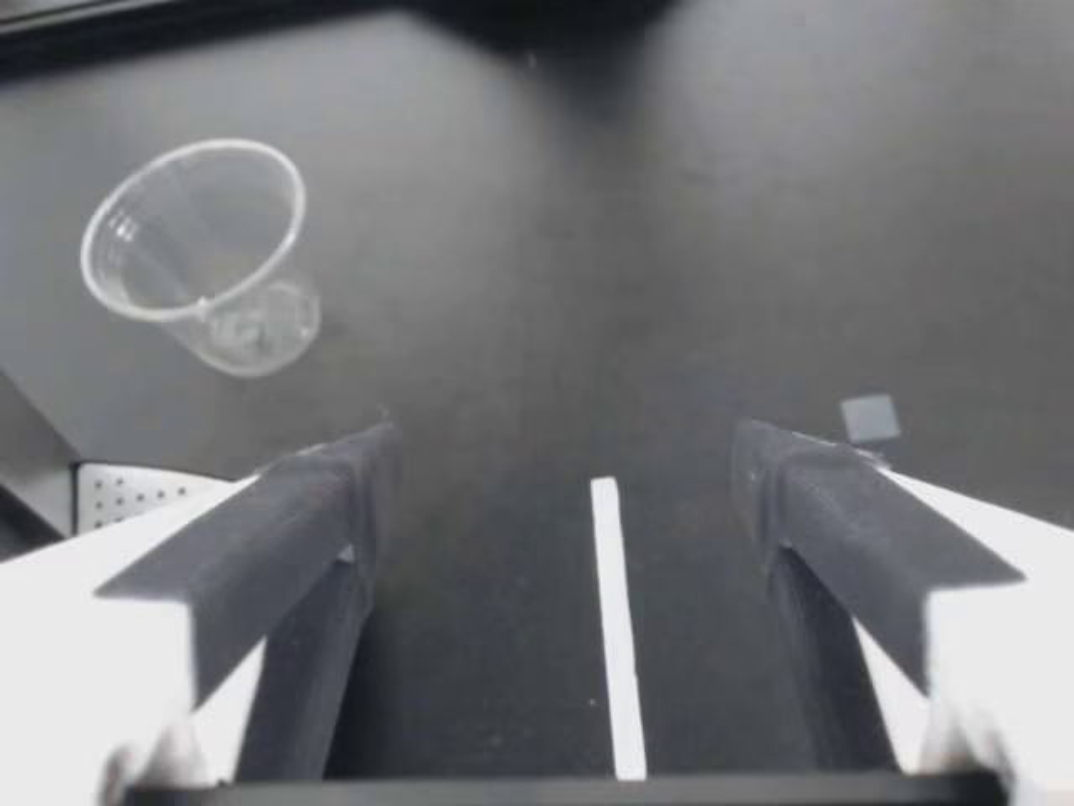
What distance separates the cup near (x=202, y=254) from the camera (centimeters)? 47.4 centimeters
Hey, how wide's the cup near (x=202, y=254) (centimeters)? 8.2 centimeters
